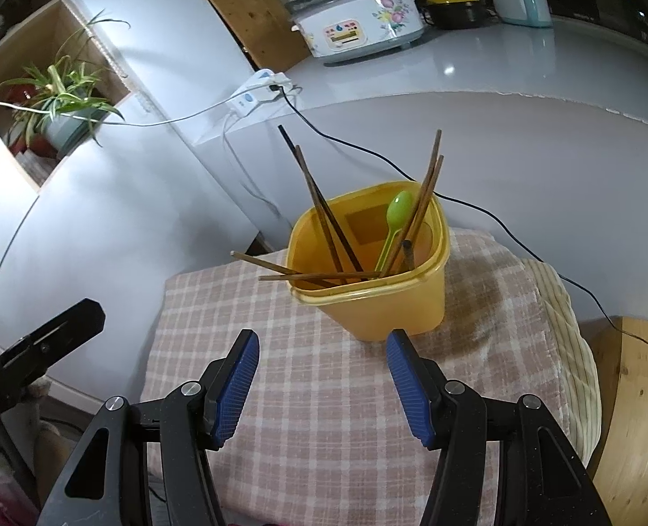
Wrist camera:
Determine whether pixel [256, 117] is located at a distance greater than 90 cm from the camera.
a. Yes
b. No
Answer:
b
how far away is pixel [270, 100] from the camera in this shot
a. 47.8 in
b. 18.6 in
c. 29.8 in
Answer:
b
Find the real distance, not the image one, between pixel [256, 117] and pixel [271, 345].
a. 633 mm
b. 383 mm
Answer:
b
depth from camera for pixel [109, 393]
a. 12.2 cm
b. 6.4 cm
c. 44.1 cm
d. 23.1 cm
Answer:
c
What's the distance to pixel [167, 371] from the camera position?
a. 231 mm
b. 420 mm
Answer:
b
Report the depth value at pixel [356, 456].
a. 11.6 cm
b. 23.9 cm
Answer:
b
